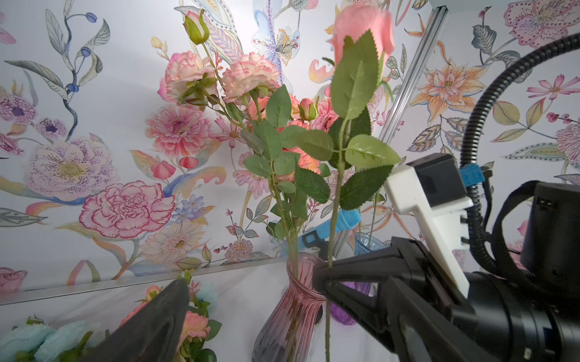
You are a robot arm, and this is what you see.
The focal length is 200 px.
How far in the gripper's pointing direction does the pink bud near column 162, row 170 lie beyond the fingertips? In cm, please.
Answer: 33.3
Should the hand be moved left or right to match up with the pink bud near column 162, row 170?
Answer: left
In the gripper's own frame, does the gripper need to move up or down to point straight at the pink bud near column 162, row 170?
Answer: down
